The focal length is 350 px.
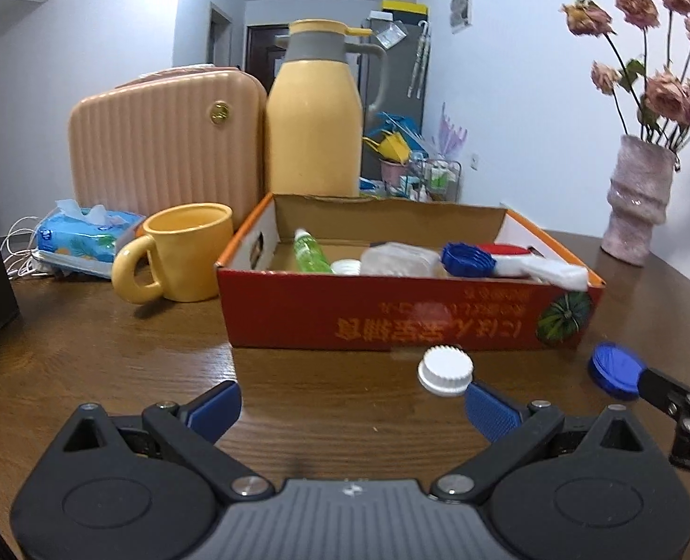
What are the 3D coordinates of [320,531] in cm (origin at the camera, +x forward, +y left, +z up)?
(4.6, 0.4, -4.0)

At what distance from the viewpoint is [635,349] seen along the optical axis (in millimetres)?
279

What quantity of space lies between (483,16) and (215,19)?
279.8cm

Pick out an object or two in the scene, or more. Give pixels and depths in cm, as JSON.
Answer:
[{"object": "counter", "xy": [120, 359], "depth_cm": 24.5}, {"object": "white cap", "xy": [445, 370], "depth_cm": 23.4}, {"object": "red box", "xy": [402, 312], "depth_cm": 25.4}]

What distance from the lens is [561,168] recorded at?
1.027m

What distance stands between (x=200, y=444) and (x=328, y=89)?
0.443 m

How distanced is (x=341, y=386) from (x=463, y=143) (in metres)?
2.031

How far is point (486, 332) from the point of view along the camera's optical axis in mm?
267

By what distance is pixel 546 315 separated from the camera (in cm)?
25.9

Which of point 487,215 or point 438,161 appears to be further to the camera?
point 438,161

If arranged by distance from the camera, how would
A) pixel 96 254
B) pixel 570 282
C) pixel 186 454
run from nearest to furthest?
pixel 186 454
pixel 570 282
pixel 96 254

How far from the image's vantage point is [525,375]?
0.251 metres

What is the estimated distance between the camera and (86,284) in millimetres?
351

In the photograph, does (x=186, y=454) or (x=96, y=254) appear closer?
(x=186, y=454)

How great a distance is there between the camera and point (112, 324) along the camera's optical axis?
28.6 cm

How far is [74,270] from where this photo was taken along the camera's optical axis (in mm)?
343

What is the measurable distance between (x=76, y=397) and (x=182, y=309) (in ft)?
0.460

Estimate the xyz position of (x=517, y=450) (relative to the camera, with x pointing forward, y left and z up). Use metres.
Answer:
(0.068, -0.040, -0.039)
